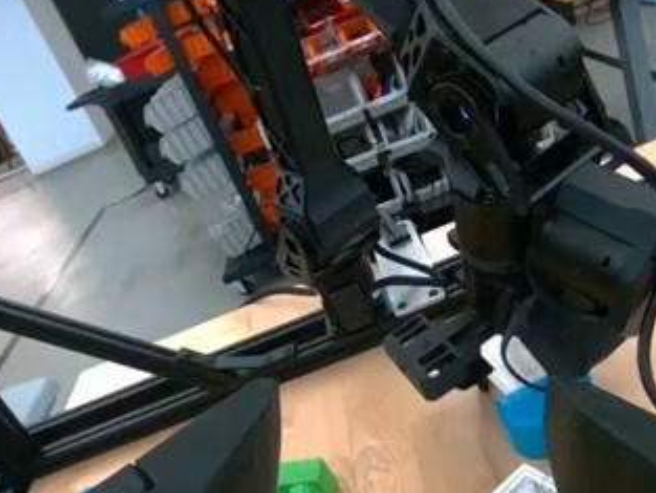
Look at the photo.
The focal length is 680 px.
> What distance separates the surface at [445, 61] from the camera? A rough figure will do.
approximately 33 cm
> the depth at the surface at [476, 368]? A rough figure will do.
approximately 44 cm
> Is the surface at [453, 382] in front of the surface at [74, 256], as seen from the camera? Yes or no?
yes
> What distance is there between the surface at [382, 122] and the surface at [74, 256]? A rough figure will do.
approximately 260 cm
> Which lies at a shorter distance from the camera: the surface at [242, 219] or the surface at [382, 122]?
the surface at [382, 122]
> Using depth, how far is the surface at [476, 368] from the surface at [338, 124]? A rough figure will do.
approximately 178 cm
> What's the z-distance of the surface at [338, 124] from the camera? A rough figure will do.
approximately 216 cm
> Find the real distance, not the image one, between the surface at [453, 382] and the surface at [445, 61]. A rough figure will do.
approximately 20 cm
